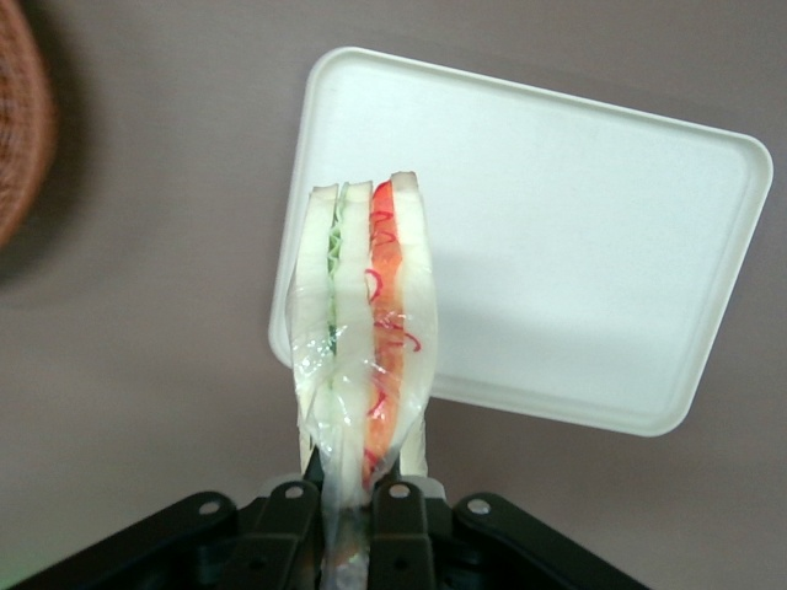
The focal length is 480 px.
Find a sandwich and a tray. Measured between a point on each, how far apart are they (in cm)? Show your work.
Sandwich: pixel (363, 355), depth ≈ 14.8 cm
Tray: pixel (578, 245), depth ≈ 40.1 cm
Gap across the image ≈ 17.6 cm
Depth gap = 40.1 - 14.8 = 25.3 cm
Distance = √(gap across the image² + depth gap²) = √(17.6² + 25.3²) = 30.8 cm
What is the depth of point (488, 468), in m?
0.448
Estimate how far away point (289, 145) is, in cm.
38.6
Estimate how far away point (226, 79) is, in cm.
37.5
